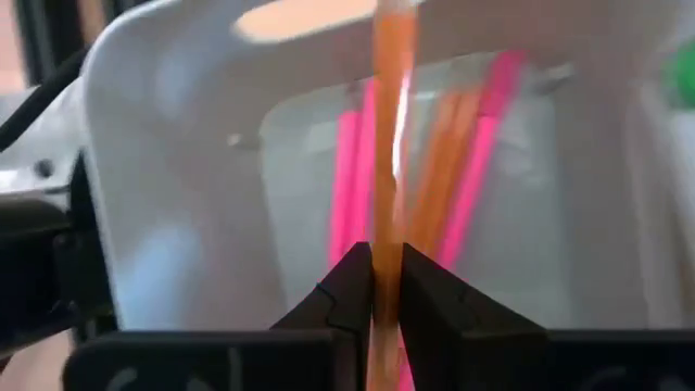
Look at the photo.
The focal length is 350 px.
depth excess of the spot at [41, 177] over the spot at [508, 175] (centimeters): 3.1
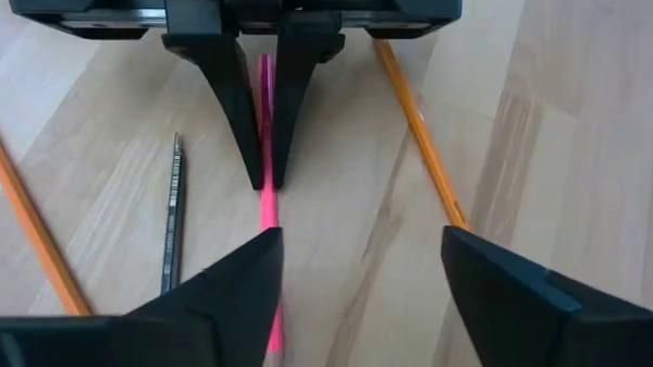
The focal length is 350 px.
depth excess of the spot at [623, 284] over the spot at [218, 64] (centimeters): 2.7
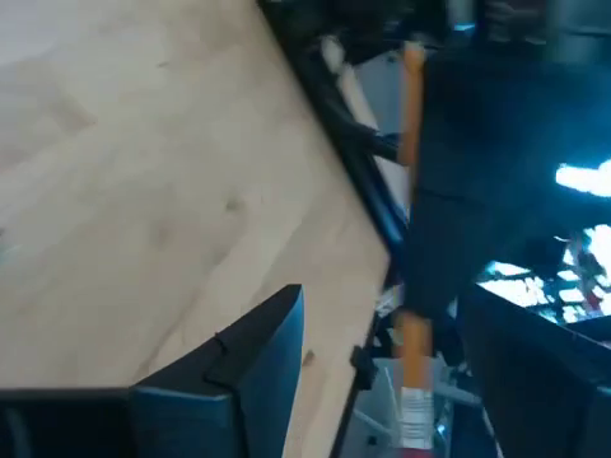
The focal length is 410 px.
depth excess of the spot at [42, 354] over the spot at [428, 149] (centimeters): 11.1
